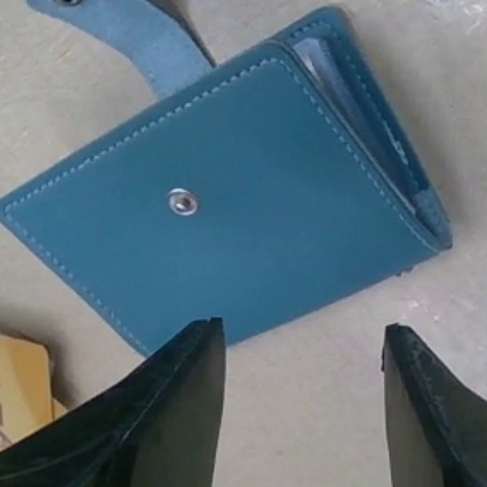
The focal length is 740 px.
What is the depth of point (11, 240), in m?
0.26
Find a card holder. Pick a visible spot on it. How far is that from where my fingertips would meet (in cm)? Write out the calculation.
Where the fingertips would meet: at (300, 342), depth ≈ 14.8 cm
Card holder: at (246, 206), depth ≈ 19.2 cm
Ahead = object depth − fingertip depth = 19.2 − 14.8 = 4.4 cm
Right of the fingertips ≈ -1.7 cm
Down from the fingertips ≈ -2.8 cm
Total distance = √(ahead² + right² + down²) = √(4.4² + (-1.7)² + (-2.8)²) = 5.5 cm
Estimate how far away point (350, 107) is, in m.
0.20
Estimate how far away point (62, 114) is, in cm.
24.1
